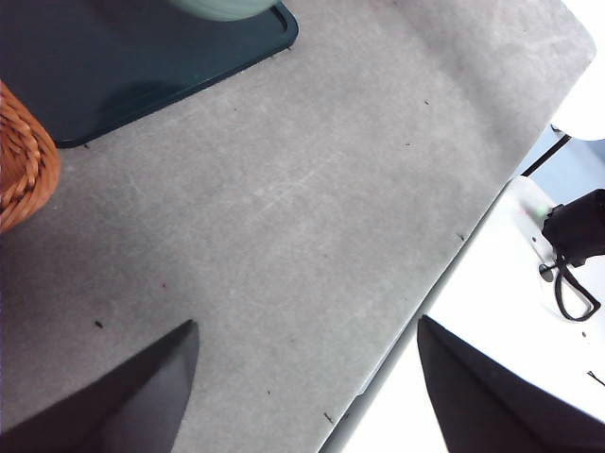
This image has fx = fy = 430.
Q1. The spot at (145, 15) — depth? Use metres.
A1. 0.353 meters

Q2. depth from camera for the spot at (258, 360)
Use metres.
A2. 0.286 meters

Q3. The spot at (112, 90) and the spot at (579, 402): which of them is farther from the lens?
A3. the spot at (579, 402)

Q4. How far from the spot at (112, 90) is the spot at (464, 361)? Use metres.
A4. 0.310 meters

Q5. distance from camera to the spot at (177, 391)? Use metres.
A5. 0.105 meters

Q6. What is the distance between the camera and the spot at (464, 361)? Use metres.
A6. 0.093 meters

Q7. How far from the camera would you say the spot at (426, 274) is? Use metres.
A7. 0.380 meters

